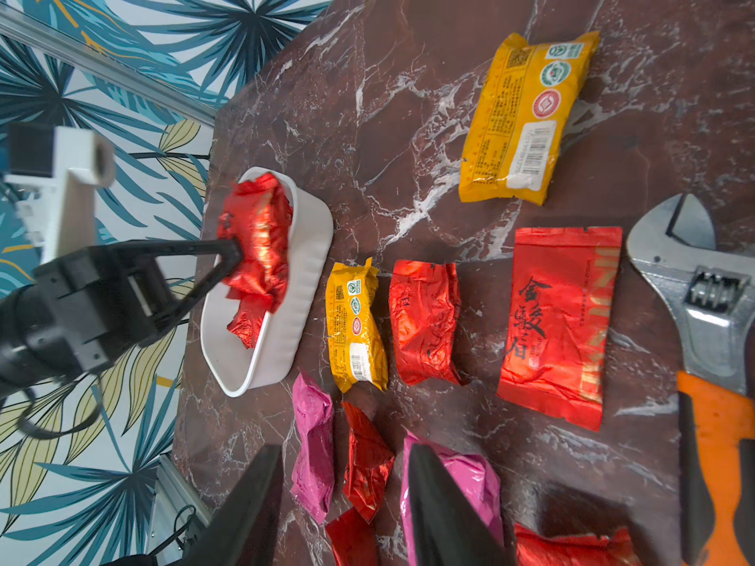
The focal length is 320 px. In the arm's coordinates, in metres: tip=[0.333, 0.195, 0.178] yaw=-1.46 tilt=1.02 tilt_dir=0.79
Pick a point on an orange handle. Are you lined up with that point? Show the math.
Orange handle: pixel (720, 492)
Going straight down, the gripper lands at: (526, 412)
Offset right in the picture ≈ 0.079 m
Offset up in the picture ≈ -0.023 m
Picture right, in the arm's axes = (cos(yaw), sin(yaw)) = (cos(-1.46), sin(-1.46)) = (0.111, -0.994)
Picture up, in the arm's axes = (-sin(yaw), cos(yaw)) = (0.994, 0.111)
Move = offset right × picture right + offset up × picture up = 0.079 × (0.111, -0.994) + (-0.023) × (0.994, 0.111) = (-0.014, -0.081) m
Goal = tip + move = (0.333, 0.195) + (-0.014, -0.081) = (0.319, 0.114) m
Length of the move = √((-0.014)² + (-0.081)²) = 0.082 m
Lined up (within 0.02 m)? 0.082 ≥ 0.02, so no
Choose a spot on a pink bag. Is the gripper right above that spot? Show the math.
Pink bag: pixel (314, 466)
Going straight down, the gripper lands at: (526, 412)
Offset right in the picture ≈ -0.174 m
Offset up in the picture ≈ -0.057 m
Picture right, in the arm's axes = (cos(yaw), sin(yaw)) = (cos(-1.46), sin(-1.46)) = (0.111, -0.994)
Picture up, in the arm's axes = (-sin(yaw), cos(yaw)) = (0.994, 0.111)
Move = offset right × picture right + offset up × picture up = -0.174 × (0.111, -0.994) + (-0.057) × (0.994, 0.111) = (-0.076, 0.167) m
Goal = tip + move = (0.333, 0.195) + (-0.076, 0.167) = (0.257, 0.362) m
Length of the move = √((-0.076)² + 0.167²) = 0.183 m
Lined up (within 0.02 m)? 0.183 ≥ 0.02, so no
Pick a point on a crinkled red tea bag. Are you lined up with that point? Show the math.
Crinkled red tea bag: pixel (371, 458)
Going straight down, the gripper lands at: (526, 412)
Offset right in the picture ≈ -0.106 m
Offset up in the picture ≈ -0.040 m
Picture right, in the arm's axes = (cos(yaw), sin(yaw)) = (cos(-1.46), sin(-1.46)) = (0.111, -0.994)
Picture up, in the arm's axes = (-sin(yaw), cos(yaw)) = (0.994, 0.111)
Move = offset right × picture right + offset up × picture up = -0.106 × (0.111, -0.994) + (-0.040) × (0.994, 0.111) = (-0.052, 0.101) m
Goal = tip + move = (0.333, 0.195) + (-0.052, 0.101) = (0.281, 0.296) m
Length of the move = √((-0.052)² + 0.101²) = 0.114 m
Lined up (within 0.02 m)? 0.114 ≥ 0.02, so no
